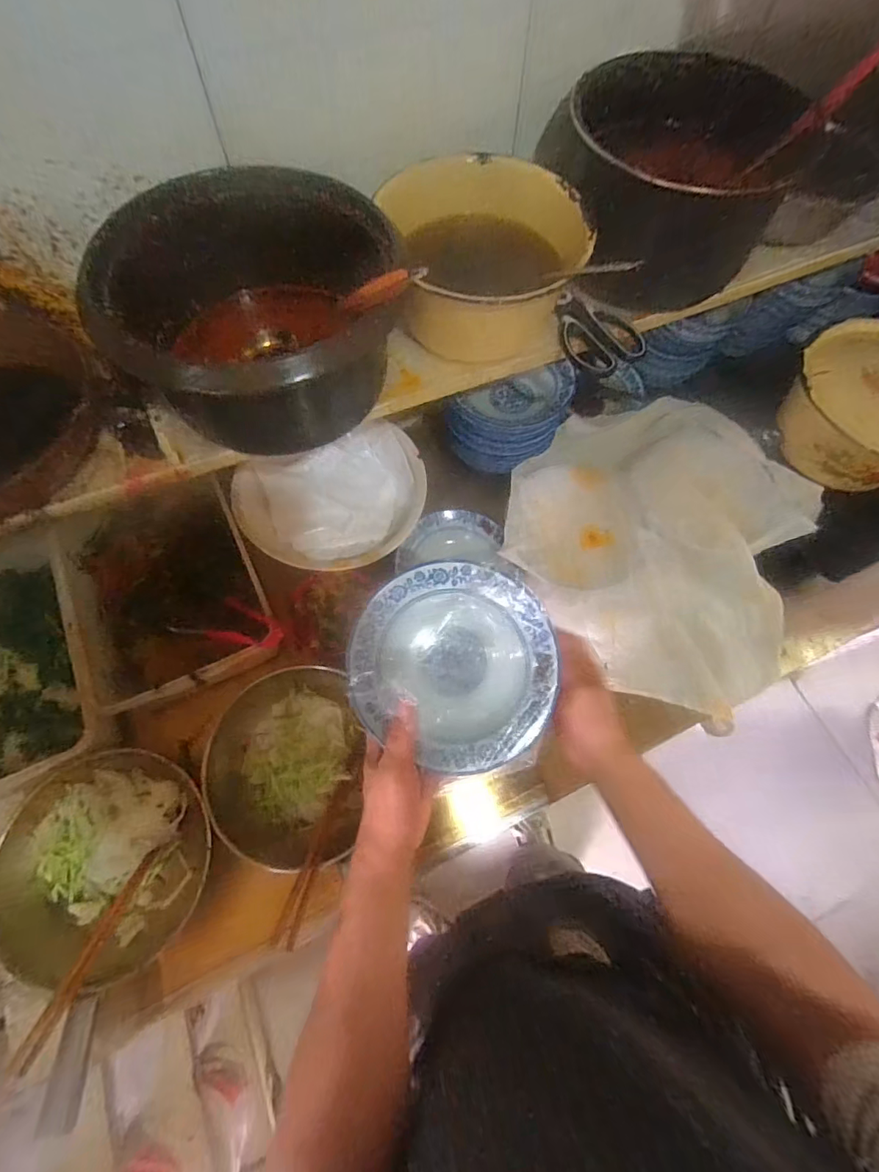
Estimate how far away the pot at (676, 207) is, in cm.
54.2
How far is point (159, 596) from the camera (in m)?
0.620
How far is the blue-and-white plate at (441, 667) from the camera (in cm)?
42.2
